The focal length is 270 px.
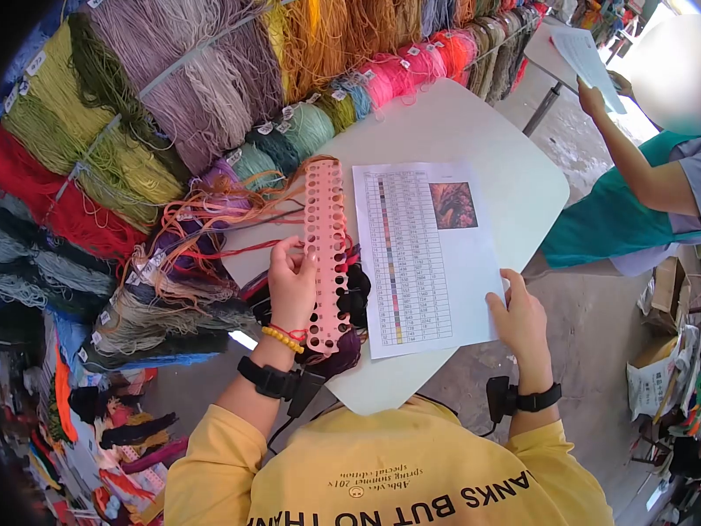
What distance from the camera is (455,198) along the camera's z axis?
1.333ft

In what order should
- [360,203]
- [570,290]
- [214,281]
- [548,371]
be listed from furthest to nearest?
[570,290]
[214,281]
[360,203]
[548,371]

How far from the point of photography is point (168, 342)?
51.8cm

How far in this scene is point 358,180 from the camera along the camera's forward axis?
414mm

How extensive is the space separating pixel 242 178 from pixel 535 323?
1.479ft

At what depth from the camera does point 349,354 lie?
324 mm

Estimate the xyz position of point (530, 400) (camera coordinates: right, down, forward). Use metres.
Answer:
(0.234, 0.181, 0.262)

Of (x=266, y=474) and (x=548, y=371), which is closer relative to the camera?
(x=266, y=474)

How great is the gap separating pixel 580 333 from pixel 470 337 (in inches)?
69.31

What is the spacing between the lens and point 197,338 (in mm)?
660

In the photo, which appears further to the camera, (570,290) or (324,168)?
(570,290)

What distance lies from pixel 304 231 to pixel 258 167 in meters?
0.120

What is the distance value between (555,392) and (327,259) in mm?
373

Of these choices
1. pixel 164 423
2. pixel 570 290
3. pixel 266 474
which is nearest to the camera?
pixel 266 474

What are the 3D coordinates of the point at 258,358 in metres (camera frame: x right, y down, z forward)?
(-0.108, 0.109, 0.288)

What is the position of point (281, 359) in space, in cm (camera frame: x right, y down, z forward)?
(-8.0, 11.0, 29.2)

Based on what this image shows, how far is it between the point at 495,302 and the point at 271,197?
1.240 ft

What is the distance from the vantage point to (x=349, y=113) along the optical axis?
16.27 inches

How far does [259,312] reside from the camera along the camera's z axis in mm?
386

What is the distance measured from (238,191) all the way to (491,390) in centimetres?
45.6

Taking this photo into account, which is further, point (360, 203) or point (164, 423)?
point (164, 423)

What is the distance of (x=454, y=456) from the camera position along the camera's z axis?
0.617ft

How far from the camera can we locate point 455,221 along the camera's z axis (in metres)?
0.397
